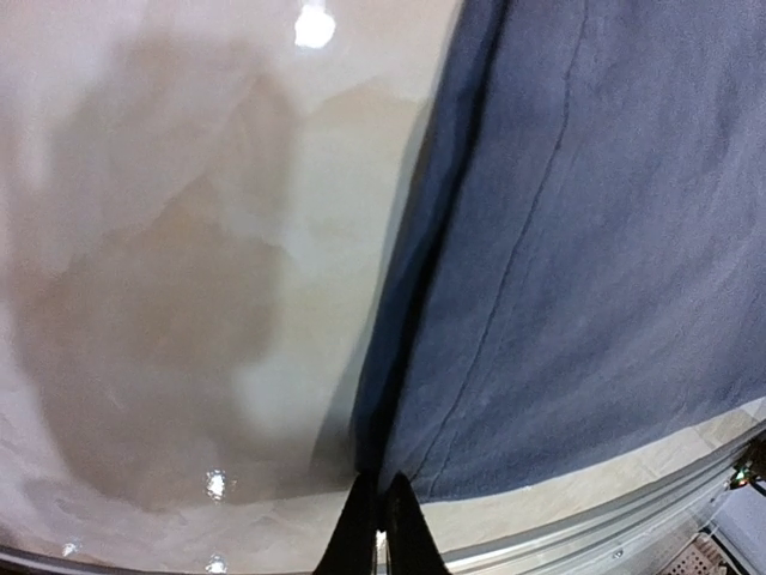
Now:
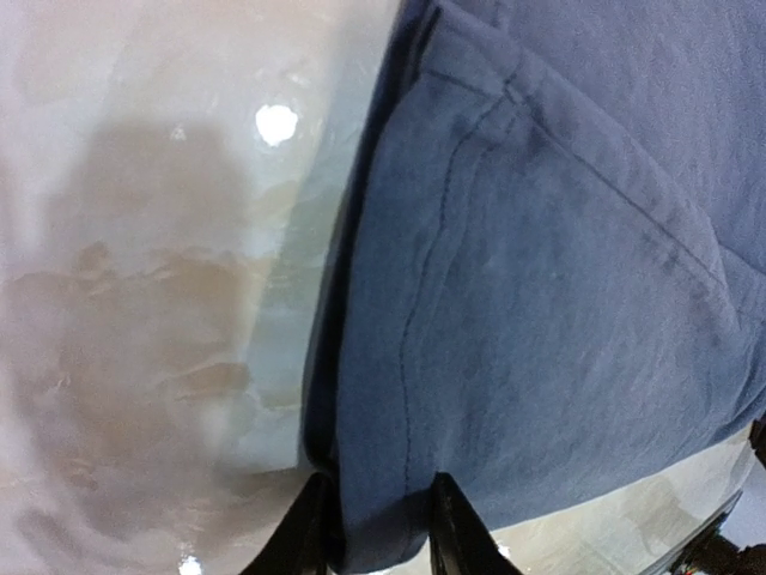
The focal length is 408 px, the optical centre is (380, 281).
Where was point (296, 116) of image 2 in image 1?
moved
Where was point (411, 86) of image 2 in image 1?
moved
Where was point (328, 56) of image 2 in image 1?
out of view
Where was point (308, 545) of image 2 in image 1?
on the gripper
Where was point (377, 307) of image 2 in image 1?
moved
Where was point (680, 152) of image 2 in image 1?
out of view
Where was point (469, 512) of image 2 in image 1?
on the gripper
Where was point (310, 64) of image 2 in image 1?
out of view
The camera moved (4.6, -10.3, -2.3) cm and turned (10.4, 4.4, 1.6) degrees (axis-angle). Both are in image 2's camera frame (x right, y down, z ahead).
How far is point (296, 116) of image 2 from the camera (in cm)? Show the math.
In image 1: it moved, so can't triangulate
Estimated depth ≈ 7.2 cm
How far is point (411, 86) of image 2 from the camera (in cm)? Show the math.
In image 1: it moved, so can't triangulate
Estimated depth ≈ 7.8 cm
